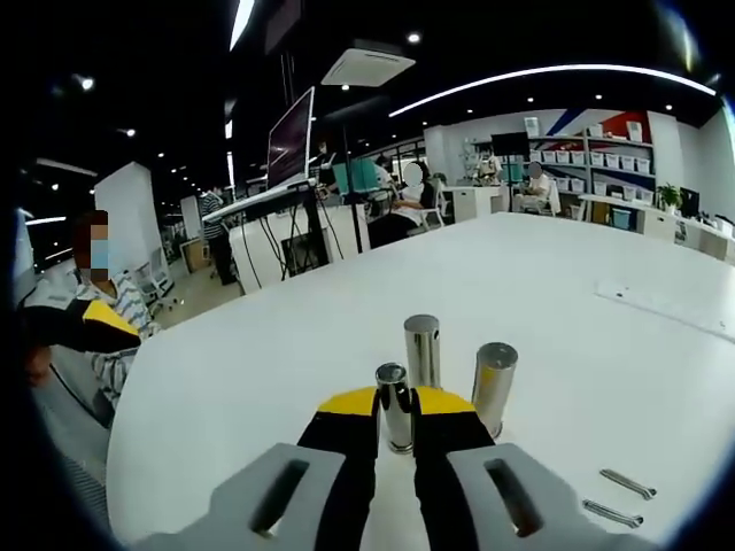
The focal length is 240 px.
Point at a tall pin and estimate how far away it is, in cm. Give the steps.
Position in the image: (422, 346)
Edge pixels: (406, 351), (438, 350)
Span in pixels = sqrt((438 - 406)^2 + (351 - 350)^2) = 32 px
Actual span ≈ 1.8 cm
Depth = focal length * actual span / span in pixels = 240 * 1.8 / 32 = 13.5 cm
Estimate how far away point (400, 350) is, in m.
0.21
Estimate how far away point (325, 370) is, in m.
0.20
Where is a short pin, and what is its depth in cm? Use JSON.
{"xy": [393, 411], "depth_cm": 10.6}
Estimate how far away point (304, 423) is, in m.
0.14
